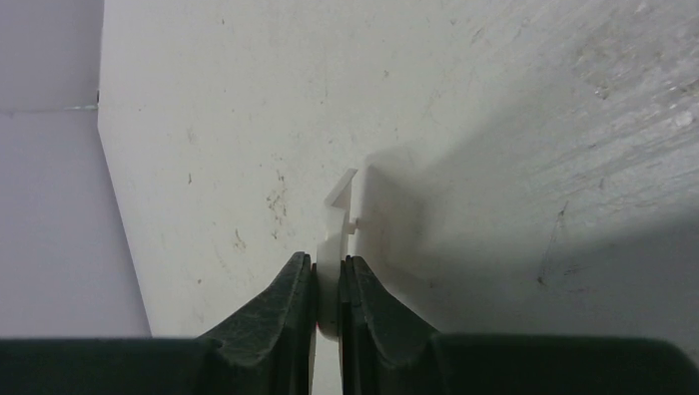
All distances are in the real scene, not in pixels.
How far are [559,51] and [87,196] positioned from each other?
800mm

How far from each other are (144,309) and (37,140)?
1.110 feet

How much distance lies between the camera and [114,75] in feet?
1.77

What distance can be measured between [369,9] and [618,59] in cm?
7.6

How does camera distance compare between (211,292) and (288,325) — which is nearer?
(288,325)

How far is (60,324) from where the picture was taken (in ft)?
2.12

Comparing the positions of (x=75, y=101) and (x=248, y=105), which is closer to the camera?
(x=248, y=105)

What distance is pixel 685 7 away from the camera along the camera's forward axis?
0.240 feet

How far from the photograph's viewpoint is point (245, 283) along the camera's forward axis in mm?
273

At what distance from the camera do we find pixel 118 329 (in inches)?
26.86

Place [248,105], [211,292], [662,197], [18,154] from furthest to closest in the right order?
[18,154], [211,292], [248,105], [662,197]

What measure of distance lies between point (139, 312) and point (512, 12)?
75.7 centimetres

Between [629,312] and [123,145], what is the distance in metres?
0.62

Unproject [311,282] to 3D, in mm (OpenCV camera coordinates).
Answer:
(-11, 24, 121)

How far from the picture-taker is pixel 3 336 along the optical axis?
607 mm

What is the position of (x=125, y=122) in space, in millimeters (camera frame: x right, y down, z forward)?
(-282, -95, 536)

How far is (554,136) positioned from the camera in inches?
3.73

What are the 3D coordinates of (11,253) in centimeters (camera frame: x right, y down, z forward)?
(-52.1, 8.7, 64.4)

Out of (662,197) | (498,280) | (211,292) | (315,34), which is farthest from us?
(211,292)

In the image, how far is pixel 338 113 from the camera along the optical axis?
159 millimetres

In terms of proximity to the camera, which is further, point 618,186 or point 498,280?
point 498,280

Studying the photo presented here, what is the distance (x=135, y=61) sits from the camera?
0.42 m
